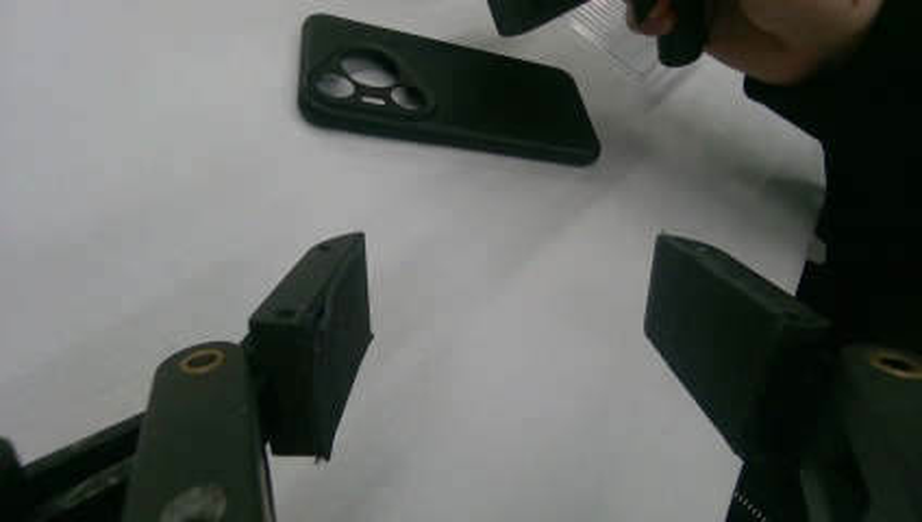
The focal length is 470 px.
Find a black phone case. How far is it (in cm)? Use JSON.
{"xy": [479, 101], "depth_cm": 25.5}
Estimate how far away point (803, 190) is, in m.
0.344
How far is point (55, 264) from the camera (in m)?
0.152
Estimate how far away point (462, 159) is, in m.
0.241
